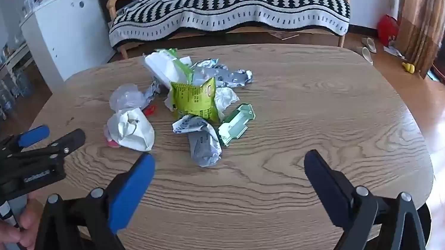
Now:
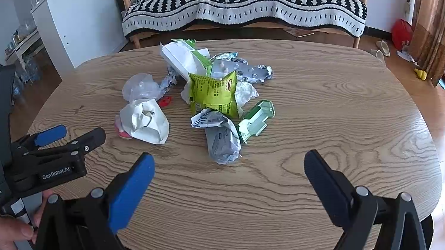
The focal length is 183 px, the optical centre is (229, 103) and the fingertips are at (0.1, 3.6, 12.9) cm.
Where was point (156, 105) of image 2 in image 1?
[141, 113]
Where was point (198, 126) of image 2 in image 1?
[180, 131]
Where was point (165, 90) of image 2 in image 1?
[150, 99]
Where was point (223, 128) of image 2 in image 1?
[204, 132]
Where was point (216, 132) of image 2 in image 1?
[197, 136]
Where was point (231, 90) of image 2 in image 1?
[211, 96]
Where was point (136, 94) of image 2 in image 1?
[122, 103]
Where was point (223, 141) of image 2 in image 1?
[204, 144]
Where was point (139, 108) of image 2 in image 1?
[124, 117]
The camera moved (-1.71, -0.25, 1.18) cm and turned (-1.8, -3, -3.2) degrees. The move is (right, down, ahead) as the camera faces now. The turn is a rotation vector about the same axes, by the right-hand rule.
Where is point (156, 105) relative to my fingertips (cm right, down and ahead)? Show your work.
In image 1: (141, 113)
Lens distortion: small
With the camera's turn undone = (141, 113) rotated by (1.8, 3, 3.2) degrees = (152, 103)
Disparity in x = 152 - 156 = -4 px, too small to triangulate
Depth: about 27.5 cm
Right of the camera: about -11.6 cm
Down from the camera: about 0.4 cm
Offset = (right, down, depth) - fingertips = (-11.6, 0.4, 27.5) - (0.1, 3.6, 12.9) = (-11.7, -3.2, 14.6) cm
Would the fingertips close on that exact spot? no
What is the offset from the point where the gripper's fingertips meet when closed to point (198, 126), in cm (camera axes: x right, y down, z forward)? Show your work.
In image 1: (180, 131)
Lens distortion: small
With the camera's turn undone = (180, 131) rotated by (1.8, 3, 3.2) degrees = (189, 122)
Disparity in x = 189 - 198 = -9 px, too small to triangulate
Depth: about 24.5 cm
Right of the camera = (x - centre x) * depth / focal length = (198 - 229) * 24.5 / 183 = -4.2 cm
Down from the camera = (y - centre y) * depth / focal length = (126 - 103) * 24.5 / 183 = 3.1 cm
Offset = (right, down, depth) - fingertips = (-4.2, 3.1, 24.5) - (0.1, 3.6, 12.9) = (-4.3, -0.5, 11.6) cm
Would the fingertips close on that exact spot? no
